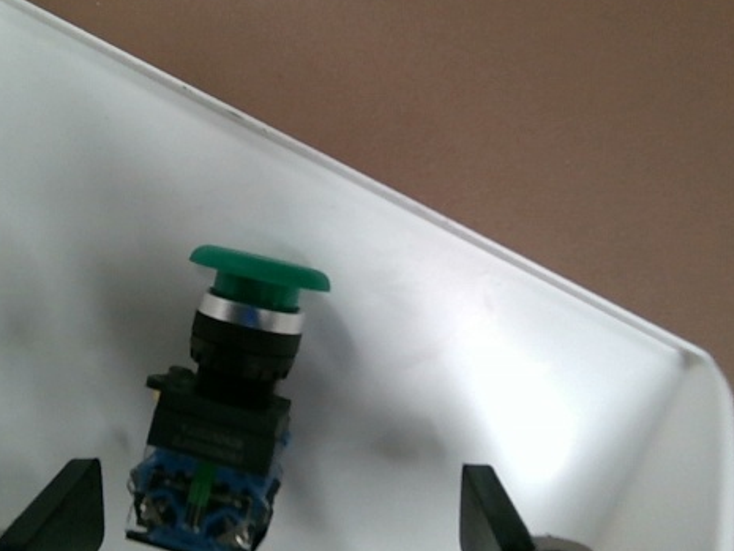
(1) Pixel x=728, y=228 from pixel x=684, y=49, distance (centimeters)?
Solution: about 8 centimeters
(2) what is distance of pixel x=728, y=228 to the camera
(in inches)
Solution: about 10 inches
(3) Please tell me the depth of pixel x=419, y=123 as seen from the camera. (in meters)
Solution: about 0.26 meters
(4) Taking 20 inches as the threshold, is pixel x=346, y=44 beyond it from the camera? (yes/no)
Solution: no
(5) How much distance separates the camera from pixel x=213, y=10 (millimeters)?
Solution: about 262 millimeters
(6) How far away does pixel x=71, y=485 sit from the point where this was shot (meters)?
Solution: about 0.13 meters
